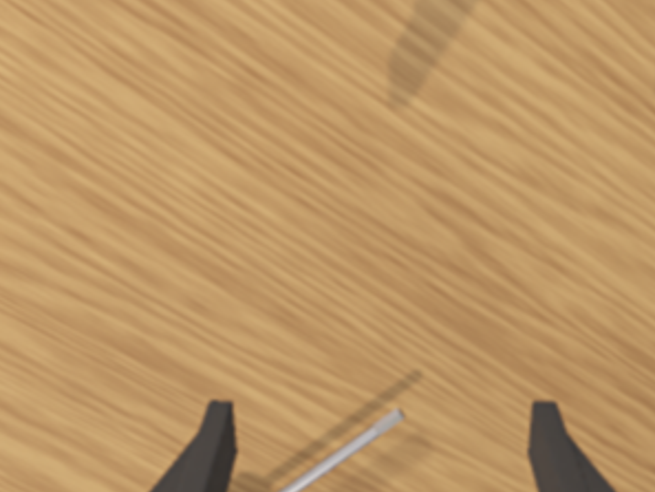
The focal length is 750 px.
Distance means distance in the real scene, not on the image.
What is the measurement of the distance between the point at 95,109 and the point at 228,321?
7.6 cm

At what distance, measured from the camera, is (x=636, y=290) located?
23.3cm

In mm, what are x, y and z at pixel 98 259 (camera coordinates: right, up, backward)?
(-70, -4, -234)

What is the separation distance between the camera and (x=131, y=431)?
0.850 ft

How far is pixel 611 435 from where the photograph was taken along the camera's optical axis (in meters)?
0.26

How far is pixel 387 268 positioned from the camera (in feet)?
0.76

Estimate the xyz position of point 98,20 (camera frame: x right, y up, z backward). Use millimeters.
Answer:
(-62, 61, -205)

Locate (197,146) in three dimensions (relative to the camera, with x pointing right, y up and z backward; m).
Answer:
(-0.037, 0.029, -0.218)

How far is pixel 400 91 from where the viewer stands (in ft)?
0.69

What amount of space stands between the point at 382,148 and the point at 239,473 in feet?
0.41

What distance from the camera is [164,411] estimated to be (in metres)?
0.26

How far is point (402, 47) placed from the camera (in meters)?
0.20

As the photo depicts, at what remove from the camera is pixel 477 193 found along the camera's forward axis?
0.22 m

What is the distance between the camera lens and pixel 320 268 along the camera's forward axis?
0.763ft
